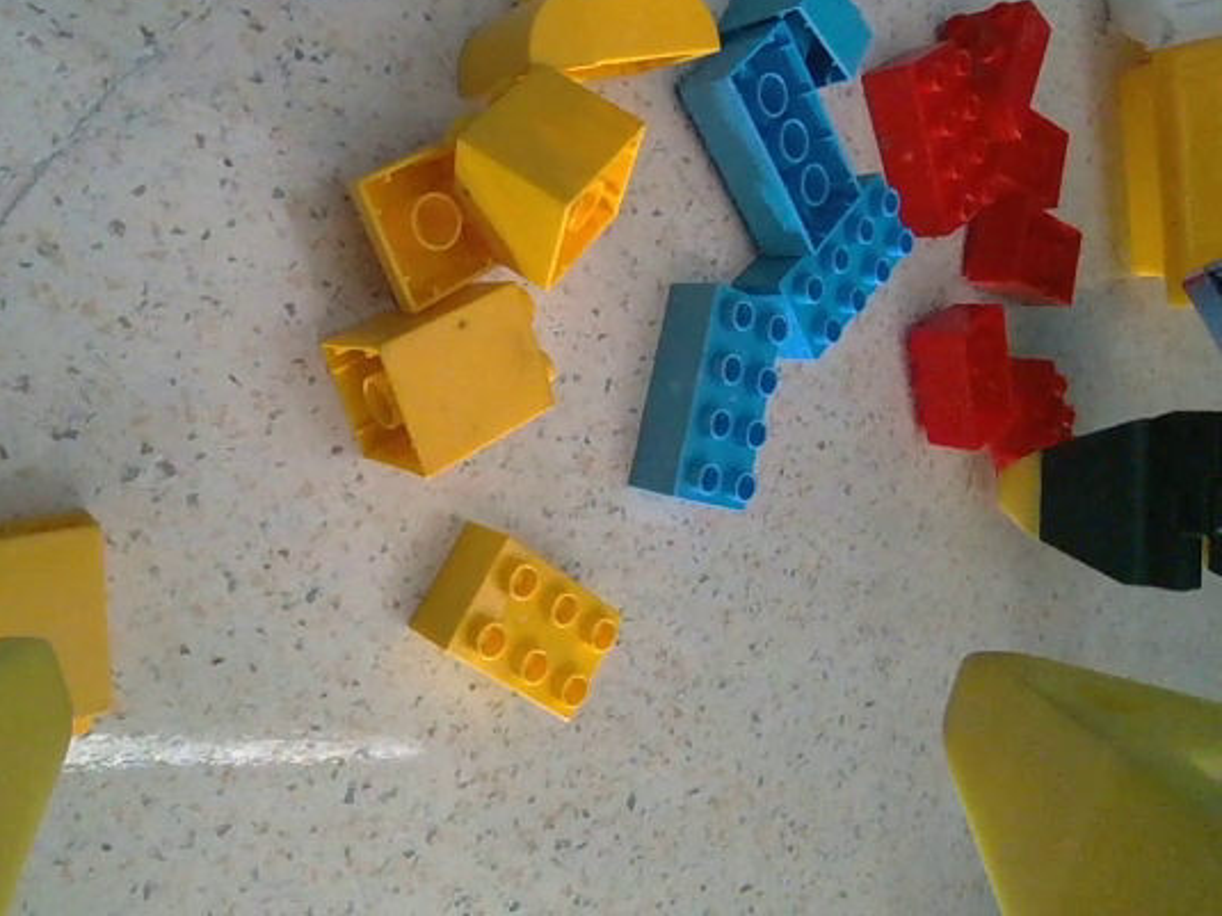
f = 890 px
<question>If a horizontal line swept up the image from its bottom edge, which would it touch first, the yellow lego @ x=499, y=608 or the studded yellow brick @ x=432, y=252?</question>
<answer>the yellow lego</answer>
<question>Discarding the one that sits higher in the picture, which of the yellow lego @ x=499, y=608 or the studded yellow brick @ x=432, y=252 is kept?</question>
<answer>the yellow lego</answer>
